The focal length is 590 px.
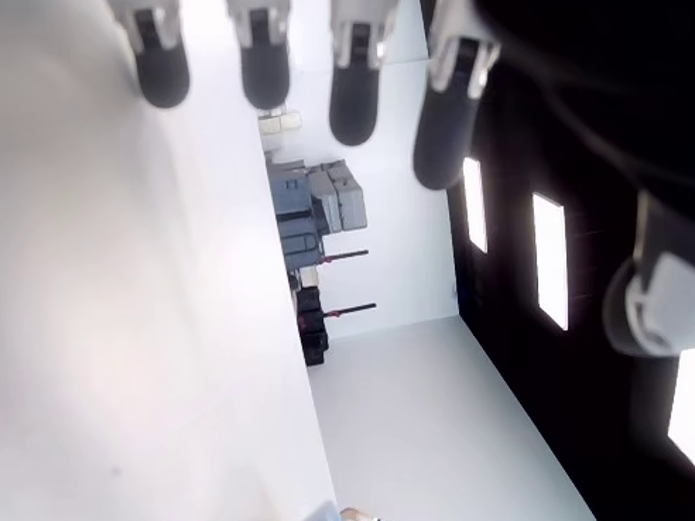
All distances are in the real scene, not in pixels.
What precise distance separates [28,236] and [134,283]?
4.7 centimetres

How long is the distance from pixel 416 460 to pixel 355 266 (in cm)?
194.9

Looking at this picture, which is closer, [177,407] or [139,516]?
[139,516]

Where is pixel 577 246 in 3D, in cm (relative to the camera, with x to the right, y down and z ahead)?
(141.8, -9.0, 344.2)

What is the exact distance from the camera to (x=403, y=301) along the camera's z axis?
5369 millimetres

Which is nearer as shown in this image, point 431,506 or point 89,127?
point 89,127

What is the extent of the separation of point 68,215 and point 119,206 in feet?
0.092

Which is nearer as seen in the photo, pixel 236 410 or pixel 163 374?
pixel 163 374

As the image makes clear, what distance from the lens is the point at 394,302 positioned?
5.372m

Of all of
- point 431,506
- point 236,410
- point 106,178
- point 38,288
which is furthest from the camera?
point 431,506

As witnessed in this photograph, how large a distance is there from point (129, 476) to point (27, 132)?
6.3 cm

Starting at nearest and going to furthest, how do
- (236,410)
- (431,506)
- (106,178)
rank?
(106,178), (236,410), (431,506)

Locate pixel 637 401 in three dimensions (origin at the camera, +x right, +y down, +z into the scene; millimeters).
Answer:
(1777, 861, 3184)

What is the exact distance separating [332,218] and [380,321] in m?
1.275

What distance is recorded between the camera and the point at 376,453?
394.6cm

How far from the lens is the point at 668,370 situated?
2943mm

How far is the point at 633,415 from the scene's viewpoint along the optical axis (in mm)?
3218

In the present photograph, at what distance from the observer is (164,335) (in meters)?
0.139

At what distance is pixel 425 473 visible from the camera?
3748 mm

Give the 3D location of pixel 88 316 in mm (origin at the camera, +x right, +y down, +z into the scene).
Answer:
(-45, 10, 95)

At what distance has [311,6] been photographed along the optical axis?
4.098 meters

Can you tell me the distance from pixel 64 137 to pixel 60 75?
12 mm

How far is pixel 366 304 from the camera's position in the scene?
5.394 metres
